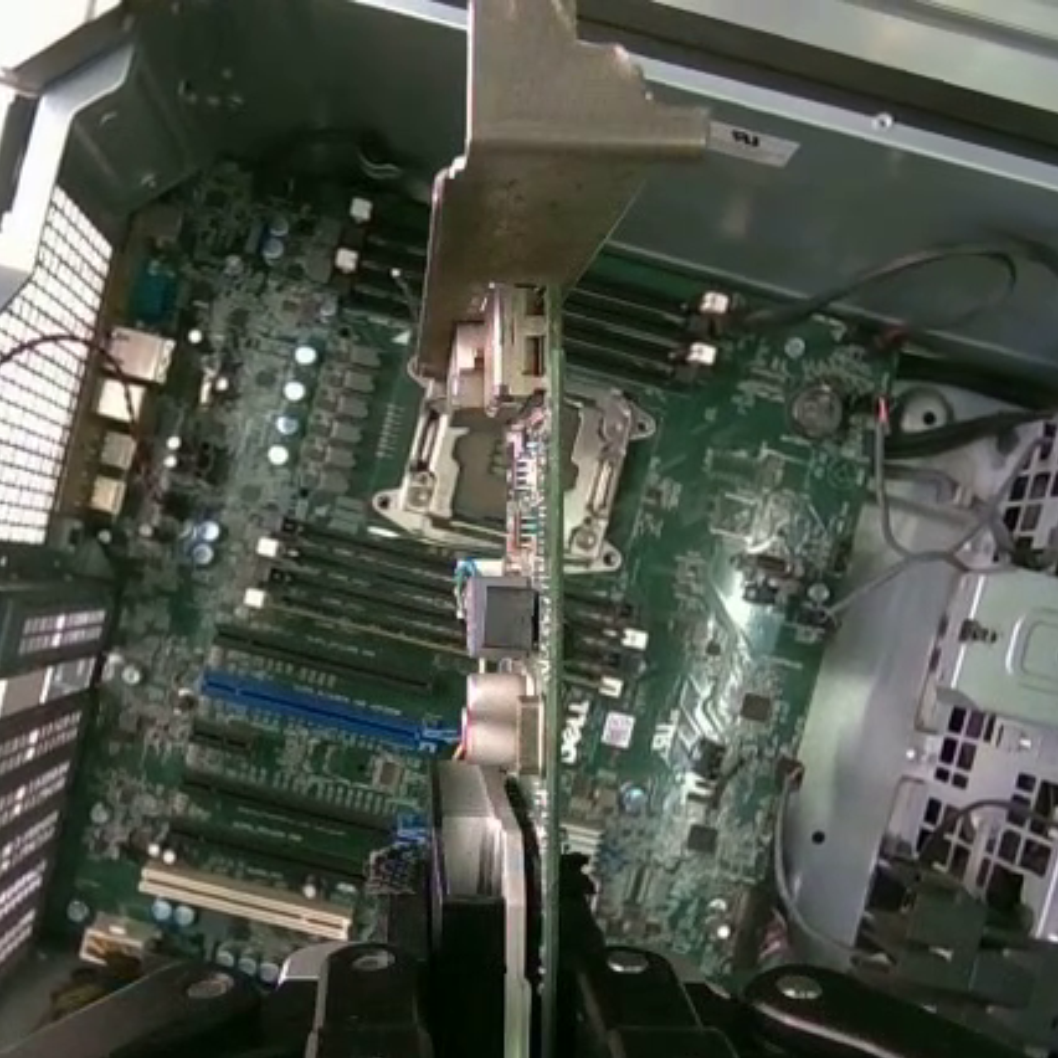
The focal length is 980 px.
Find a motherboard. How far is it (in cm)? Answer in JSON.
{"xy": [296, 515], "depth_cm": 39.1}
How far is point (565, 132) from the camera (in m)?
0.10
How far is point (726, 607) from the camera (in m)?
0.40
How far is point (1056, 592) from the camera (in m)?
0.32
